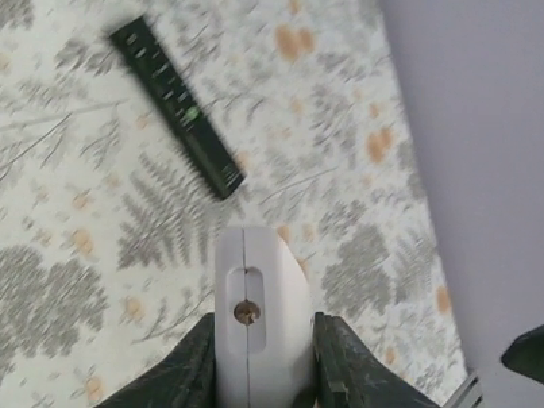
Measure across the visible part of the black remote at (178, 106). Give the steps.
True span ≈ 14.9 cm
Opposite edges: (125, 26), (234, 190)
Span in pixels = √((234 - 125)² + (190 - 26)²) = 197 px
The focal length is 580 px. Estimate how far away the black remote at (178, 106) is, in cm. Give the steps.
Distance from the camera = focal length · true span / span in pixels = 580 · 14.9 / 197 = 43.9 cm
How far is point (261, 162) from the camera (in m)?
0.54
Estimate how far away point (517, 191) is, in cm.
76.8
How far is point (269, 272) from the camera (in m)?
0.12
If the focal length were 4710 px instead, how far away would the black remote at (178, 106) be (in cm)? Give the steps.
Distance from the camera = focal length · true span / span in pixels = 4710 · 14.9 / 197 = 356.2 cm
